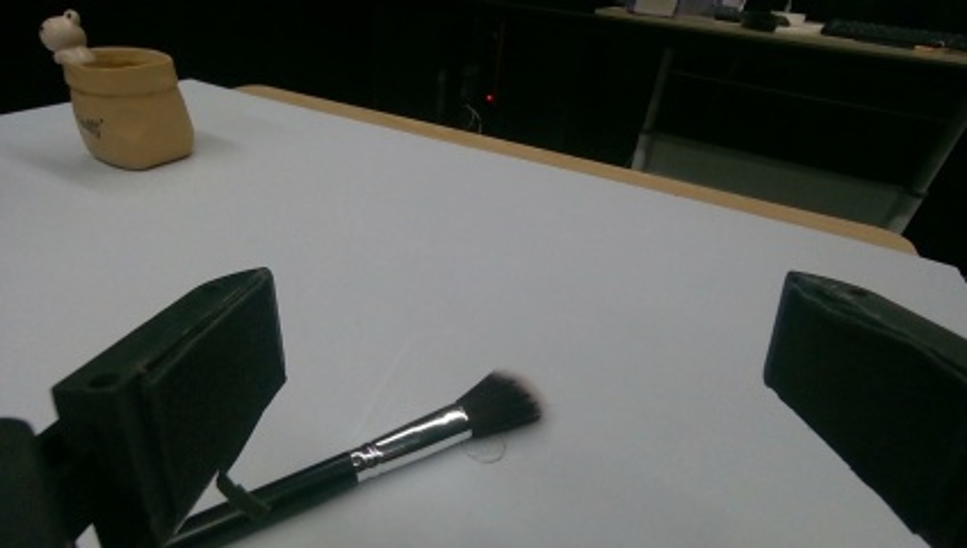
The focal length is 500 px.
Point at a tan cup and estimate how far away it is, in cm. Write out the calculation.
Location: (126, 97)
Edge pixels: (111, 48), (147, 166)
Apparent span = sqrt((147 - 111)**2 + (166 - 48)**2) = 123 px
True span ~ 9.7 cm
Distance = focal length * true span / apparent span = 500 * 9.7 / 123 = 39.4 cm
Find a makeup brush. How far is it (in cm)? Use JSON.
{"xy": [496, 407], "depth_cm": 19.5}
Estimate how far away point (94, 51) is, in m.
0.379
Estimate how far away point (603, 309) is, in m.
0.278
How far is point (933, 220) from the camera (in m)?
1.303
